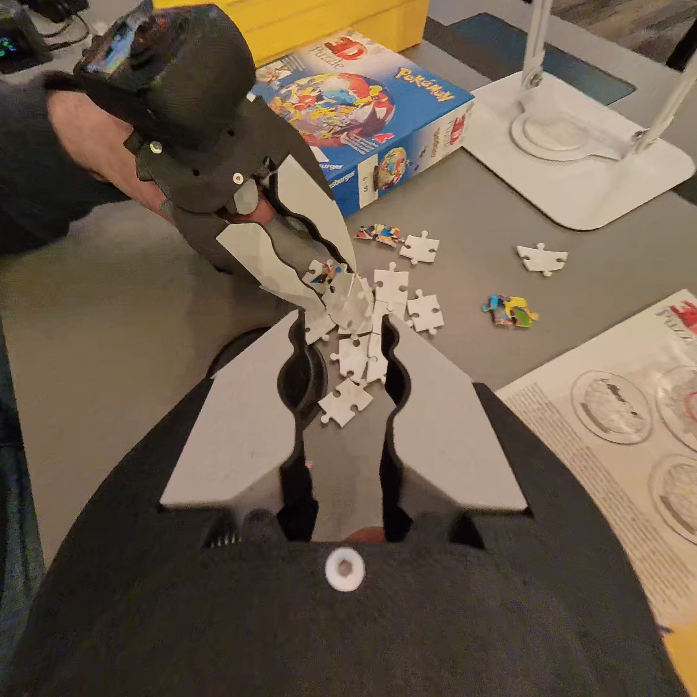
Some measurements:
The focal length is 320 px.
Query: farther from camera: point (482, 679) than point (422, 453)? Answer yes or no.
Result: no
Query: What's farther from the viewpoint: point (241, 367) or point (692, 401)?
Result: point (692, 401)
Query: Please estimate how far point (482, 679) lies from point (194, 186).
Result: 22 centimeters
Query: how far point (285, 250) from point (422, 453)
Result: 26 centimeters
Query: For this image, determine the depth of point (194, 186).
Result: 18 centimeters
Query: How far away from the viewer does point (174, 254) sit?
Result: 30 centimeters
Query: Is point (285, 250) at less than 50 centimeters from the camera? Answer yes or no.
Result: yes
